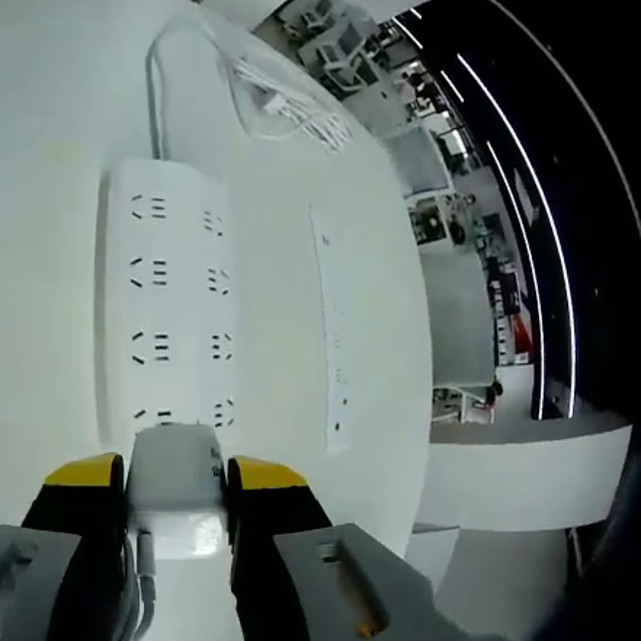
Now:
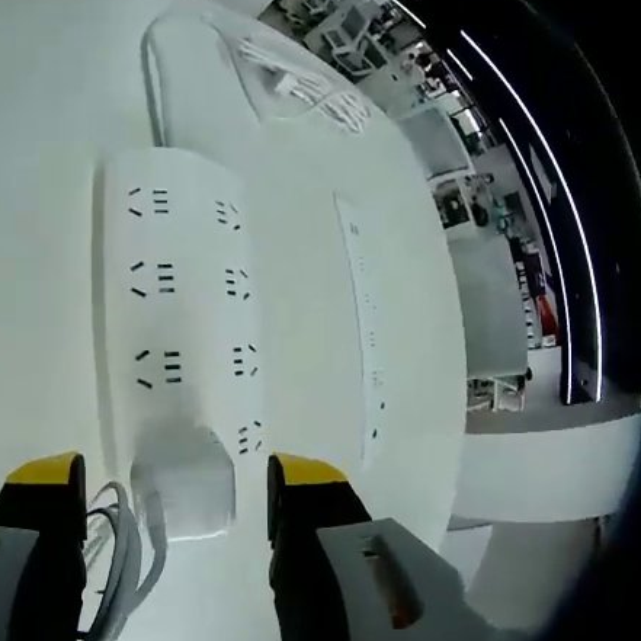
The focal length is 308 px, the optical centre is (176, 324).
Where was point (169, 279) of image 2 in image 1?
[162, 274]
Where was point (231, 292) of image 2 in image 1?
[212, 288]
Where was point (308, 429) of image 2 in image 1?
[275, 416]
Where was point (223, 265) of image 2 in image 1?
[206, 265]
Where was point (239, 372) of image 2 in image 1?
[216, 356]
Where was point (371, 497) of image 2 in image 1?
[332, 494]
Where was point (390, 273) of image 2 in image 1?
[358, 283]
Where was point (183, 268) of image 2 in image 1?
[174, 265]
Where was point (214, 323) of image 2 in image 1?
[197, 313]
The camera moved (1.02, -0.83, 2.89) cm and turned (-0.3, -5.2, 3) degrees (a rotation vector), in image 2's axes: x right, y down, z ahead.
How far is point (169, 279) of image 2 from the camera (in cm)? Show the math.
Match in image 1: (162, 274)
Lens distortion: small
Corrected for the turn = (162, 274) rotated by (0.3, 5.2, -3) degrees = (187, 272)
Parallax in x = 187 − 169 = 18 px
Pixels from centre = 187 − 176 = 11 px
Depth = (focal length × move right − pixels from centre × move ahead) / parallax = (308 × 1.02 − 11 × 2.89) / 18 = (314.16 − 31.79) / 18 = 282.37 / 18 = 15.7 cm
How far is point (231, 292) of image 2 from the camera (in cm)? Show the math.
Match in image 1: (212, 288)
Lens distortion: small
Corrected for the turn = (212, 288) rotated by (0.3, 5.2, -3) degrees = (239, 283)
Parallax in y = 283 − 292 = -9 px, too small to triangulate
Depth ≈ 17.0 cm
